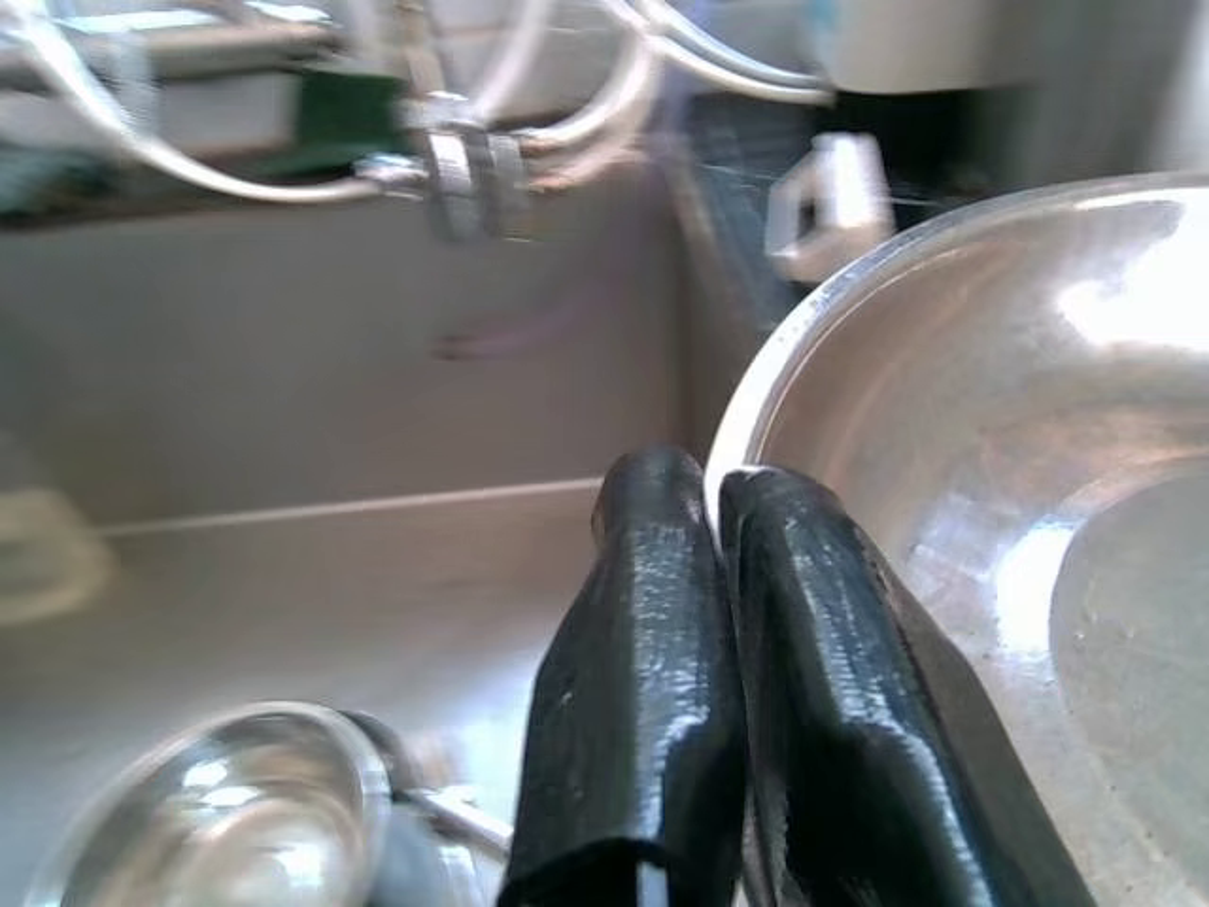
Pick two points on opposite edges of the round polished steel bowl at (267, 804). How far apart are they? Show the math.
Real size ≈ 12.8 cm
Edge pixels: (99, 804), (390, 804)
Size in pixels = 390 − 99 = 291 px
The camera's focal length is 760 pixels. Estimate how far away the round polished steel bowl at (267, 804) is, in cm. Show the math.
Depth = focal length × real size / size in pixels = 760 × 12.8 / 291 = 33.4 cm
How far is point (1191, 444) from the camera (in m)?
0.14
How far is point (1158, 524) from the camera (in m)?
0.14
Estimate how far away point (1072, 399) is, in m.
0.15
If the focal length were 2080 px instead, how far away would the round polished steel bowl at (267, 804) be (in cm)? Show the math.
Depth = focal length × real size / size in pixels = 2080 × 12.8 / 291 = 91.5 cm
